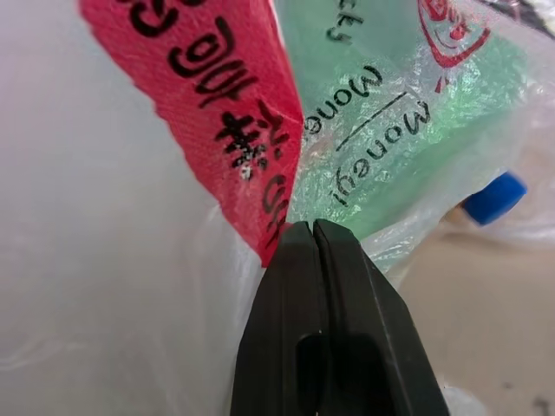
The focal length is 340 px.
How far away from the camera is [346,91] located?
111 mm

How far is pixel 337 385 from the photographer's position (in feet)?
0.198

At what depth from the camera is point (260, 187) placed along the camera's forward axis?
0.083 metres

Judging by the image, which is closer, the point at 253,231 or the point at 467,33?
the point at 253,231

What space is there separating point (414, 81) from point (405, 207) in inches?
1.83

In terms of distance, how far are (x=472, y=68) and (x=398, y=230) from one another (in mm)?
74

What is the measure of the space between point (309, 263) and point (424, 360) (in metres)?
0.028

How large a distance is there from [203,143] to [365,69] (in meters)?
0.072

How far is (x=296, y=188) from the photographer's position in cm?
10.2

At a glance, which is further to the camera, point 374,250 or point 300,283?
point 374,250

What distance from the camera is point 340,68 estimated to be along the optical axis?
118mm

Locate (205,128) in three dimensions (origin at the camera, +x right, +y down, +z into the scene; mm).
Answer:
(-16, -18, 76)

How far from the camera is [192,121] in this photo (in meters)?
0.075

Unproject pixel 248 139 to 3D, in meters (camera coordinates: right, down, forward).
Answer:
(-0.006, -0.016, 0.078)

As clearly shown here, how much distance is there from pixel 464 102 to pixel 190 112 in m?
0.113

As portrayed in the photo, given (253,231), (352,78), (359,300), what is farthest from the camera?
(352,78)

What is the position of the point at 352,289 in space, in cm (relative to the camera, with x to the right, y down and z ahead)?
(1.4, 1.5, 6.5)

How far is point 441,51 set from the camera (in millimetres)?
128

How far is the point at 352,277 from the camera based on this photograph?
0.067 metres

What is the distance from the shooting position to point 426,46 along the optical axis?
126 millimetres

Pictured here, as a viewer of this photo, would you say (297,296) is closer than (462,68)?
Yes

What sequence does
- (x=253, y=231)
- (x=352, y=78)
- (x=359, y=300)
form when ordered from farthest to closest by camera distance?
1. (x=352, y=78)
2. (x=253, y=231)
3. (x=359, y=300)
